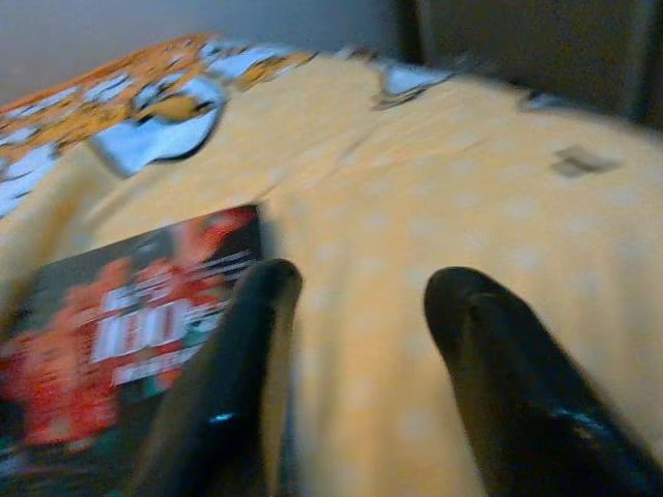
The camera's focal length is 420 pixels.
Check which of the surface at (288, 138) and the surface at (655, 278) is farther from the camera.
the surface at (288, 138)
Work out how far the surface at (432, 333) is from the camera's viewpoint. Use centimetres.
approximately 10.1 centimetres
Nearer to camera: the surface at (124, 210), or the surface at (224, 244)?
the surface at (224, 244)
Is the surface at (190, 237) more remote from the camera than the surface at (174, 311)?
yes
The surface at (174, 311) to the surface at (655, 278), how far? Use centimetres.
approximately 21.0 centimetres
distance from the surface at (432, 333) to the surface at (190, 237)? Use centimetres.
approximately 16.8 centimetres
